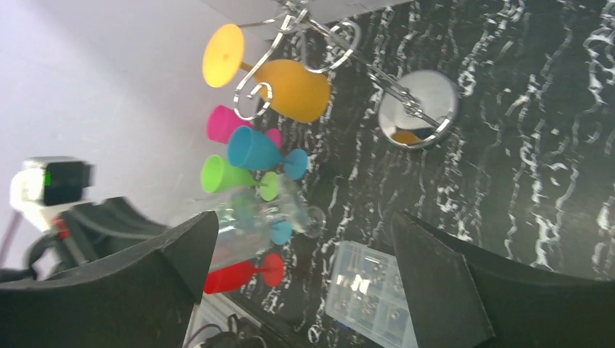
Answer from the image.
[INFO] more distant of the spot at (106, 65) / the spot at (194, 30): the spot at (194, 30)
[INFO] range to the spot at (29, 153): 61.7 cm
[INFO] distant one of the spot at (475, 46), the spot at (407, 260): the spot at (475, 46)
